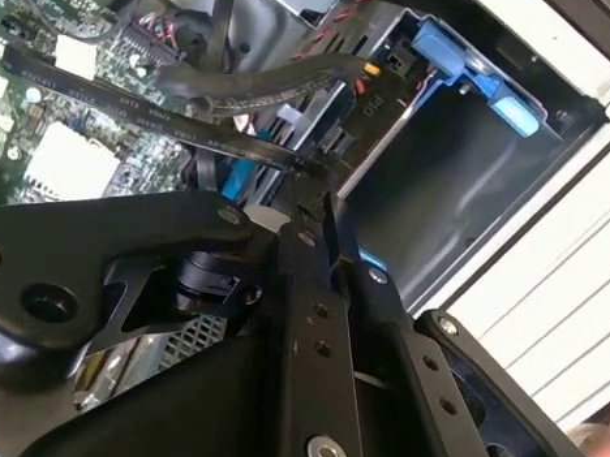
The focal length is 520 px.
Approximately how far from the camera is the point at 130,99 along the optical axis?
14.5cm

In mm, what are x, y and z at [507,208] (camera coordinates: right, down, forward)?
(69, -7, 176)

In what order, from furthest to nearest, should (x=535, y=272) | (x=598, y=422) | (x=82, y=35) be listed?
1. (x=598, y=422)
2. (x=535, y=272)
3. (x=82, y=35)

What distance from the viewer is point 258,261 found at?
11.0 cm

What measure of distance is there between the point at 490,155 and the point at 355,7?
0.081m

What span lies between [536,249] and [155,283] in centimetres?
32.2

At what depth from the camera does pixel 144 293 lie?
10.1 cm

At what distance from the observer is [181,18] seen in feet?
0.879

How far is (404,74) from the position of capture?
0.530ft

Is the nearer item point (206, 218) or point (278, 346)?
point (278, 346)

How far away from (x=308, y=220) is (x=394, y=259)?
0.104 m

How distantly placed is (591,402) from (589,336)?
72mm

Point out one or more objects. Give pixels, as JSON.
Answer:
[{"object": "black flat wire", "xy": [140, 102]}]

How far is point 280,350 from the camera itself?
0.080m

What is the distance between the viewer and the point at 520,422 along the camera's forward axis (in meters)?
0.095

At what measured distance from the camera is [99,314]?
7.1 cm

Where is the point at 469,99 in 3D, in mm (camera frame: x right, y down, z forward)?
(78, -61, 245)

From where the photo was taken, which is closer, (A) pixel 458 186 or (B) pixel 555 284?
(A) pixel 458 186
